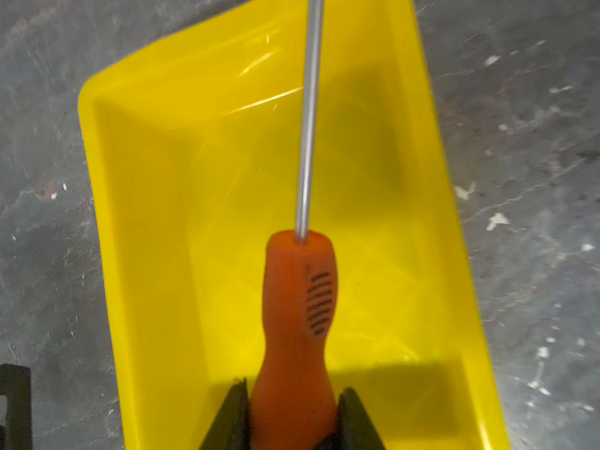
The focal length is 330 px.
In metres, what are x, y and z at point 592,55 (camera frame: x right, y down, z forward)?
(0.161, -0.088, 0.178)

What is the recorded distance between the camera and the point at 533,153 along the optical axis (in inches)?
7.28

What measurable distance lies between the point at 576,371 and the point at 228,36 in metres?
0.248

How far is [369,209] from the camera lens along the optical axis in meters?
0.204

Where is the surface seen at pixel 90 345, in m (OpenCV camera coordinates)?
(-0.167, 0.089, 0.260)

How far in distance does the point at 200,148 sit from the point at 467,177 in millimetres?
177

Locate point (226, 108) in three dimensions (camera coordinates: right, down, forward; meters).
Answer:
(-0.051, -0.074, 0.218)

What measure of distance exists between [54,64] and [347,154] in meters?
0.257

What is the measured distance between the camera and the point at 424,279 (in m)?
0.197

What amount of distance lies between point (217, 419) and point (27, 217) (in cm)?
29.1

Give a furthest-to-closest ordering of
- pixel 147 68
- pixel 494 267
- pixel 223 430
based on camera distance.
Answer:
pixel 494 267 > pixel 147 68 > pixel 223 430

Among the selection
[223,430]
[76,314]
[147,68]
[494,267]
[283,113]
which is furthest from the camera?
[76,314]

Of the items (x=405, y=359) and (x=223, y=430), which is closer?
(x=223, y=430)

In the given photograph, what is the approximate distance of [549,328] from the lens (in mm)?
184

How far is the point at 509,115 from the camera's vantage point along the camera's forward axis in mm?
188

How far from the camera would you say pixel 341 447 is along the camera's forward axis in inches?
3.24

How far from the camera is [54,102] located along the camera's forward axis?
0.266 meters

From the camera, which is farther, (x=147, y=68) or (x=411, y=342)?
(x=411, y=342)

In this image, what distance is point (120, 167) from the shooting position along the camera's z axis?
0.586 ft

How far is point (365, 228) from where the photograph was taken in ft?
0.672

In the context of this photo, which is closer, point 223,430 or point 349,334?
point 223,430

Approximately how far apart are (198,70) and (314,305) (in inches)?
5.56

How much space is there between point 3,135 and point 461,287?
1.213ft
